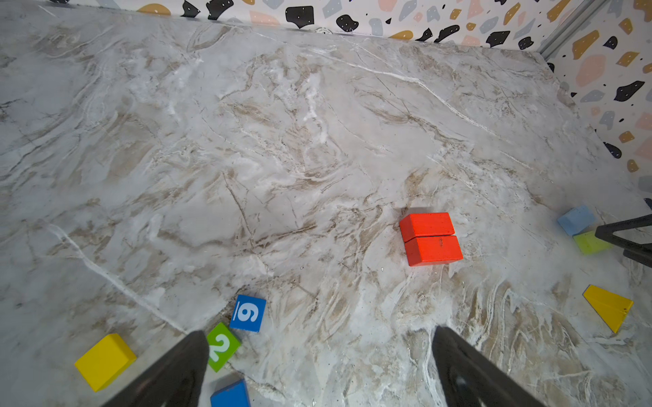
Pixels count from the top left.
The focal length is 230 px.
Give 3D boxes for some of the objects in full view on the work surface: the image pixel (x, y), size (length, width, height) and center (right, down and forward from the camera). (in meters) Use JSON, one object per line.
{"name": "red block", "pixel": [425, 251], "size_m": [0.061, 0.031, 0.030], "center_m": [0.138, 0.061, 0.301]}
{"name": "red block", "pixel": [414, 225], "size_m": [0.061, 0.027, 0.030], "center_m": [0.134, 0.033, 0.314]}

